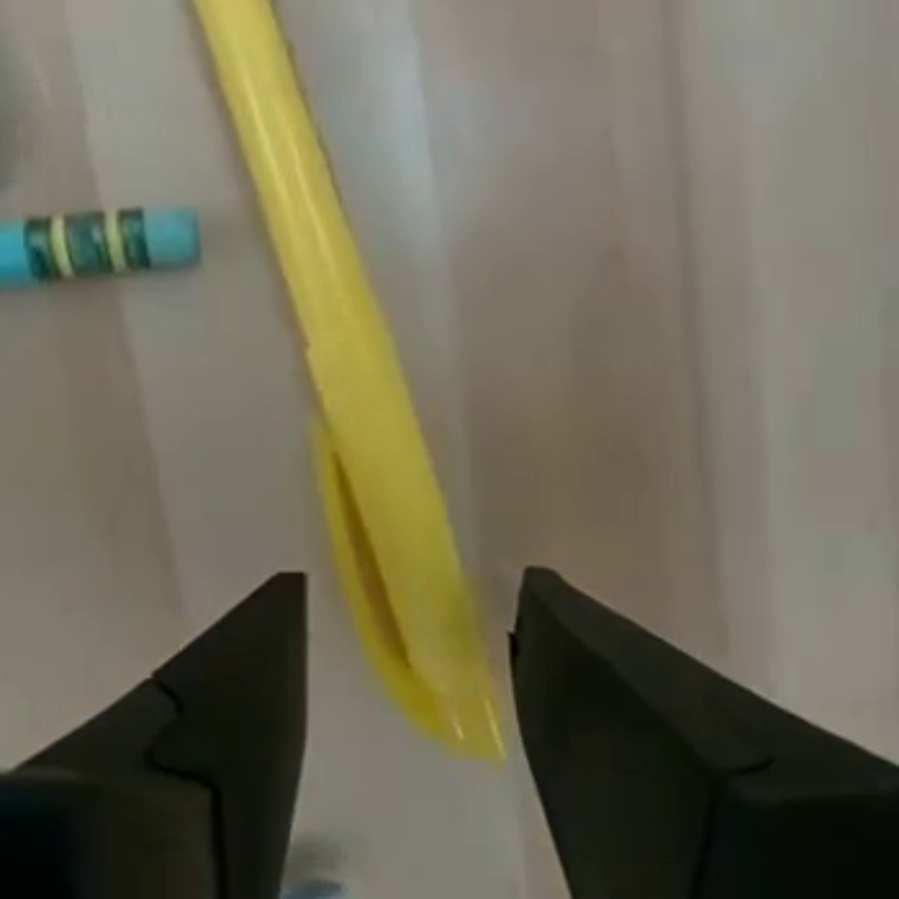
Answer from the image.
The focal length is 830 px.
(1) Check the distance from my fingertips to the loose yellow pencil located at (x=350, y=386).
[A] 111 mm
[B] 30 mm
[C] 58 mm
Solution: B
